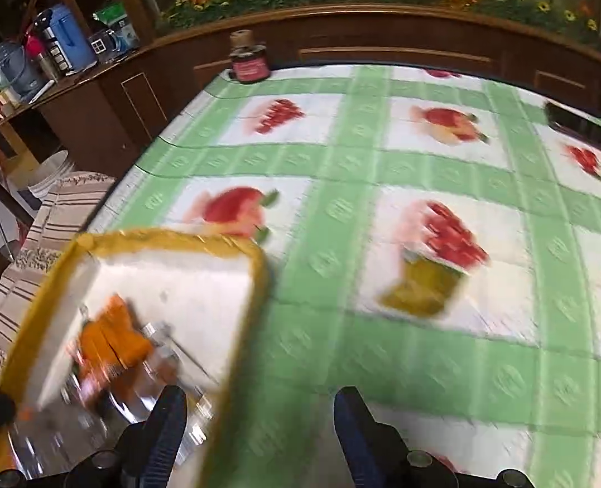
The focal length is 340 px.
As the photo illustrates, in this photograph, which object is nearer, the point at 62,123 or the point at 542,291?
the point at 542,291

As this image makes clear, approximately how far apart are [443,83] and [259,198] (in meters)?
0.344

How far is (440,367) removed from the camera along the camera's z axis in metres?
0.194

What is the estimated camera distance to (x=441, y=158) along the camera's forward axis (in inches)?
12.75

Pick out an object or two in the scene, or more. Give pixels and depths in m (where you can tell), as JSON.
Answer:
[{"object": "dark phone", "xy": [590, 136]}, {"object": "small jar", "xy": [249, 63], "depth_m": 0.484}, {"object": "yellow-rimmed white tray", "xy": [249, 267]}, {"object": "orange snack packet", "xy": [114, 338], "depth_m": 0.196}]

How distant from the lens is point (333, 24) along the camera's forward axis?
98.5cm

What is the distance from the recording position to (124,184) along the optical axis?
0.351 m

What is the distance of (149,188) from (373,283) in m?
0.268

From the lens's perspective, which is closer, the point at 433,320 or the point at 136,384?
the point at 136,384

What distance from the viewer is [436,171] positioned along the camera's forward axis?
312mm

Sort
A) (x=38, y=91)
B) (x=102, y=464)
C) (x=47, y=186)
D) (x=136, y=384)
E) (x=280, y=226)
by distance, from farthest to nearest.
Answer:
1. (x=47, y=186)
2. (x=38, y=91)
3. (x=280, y=226)
4. (x=136, y=384)
5. (x=102, y=464)

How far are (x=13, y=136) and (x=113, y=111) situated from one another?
0.818 metres

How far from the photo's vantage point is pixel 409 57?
40.34 inches

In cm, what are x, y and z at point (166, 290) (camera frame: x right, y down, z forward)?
(-10.7, 3.6, 25.9)

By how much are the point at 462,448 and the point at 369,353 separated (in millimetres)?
86

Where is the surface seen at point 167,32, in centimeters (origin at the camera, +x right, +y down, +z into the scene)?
(-46.9, -85.2, 108.3)

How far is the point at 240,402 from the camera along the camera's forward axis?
19.6 centimetres

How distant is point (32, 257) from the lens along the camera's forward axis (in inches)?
24.54
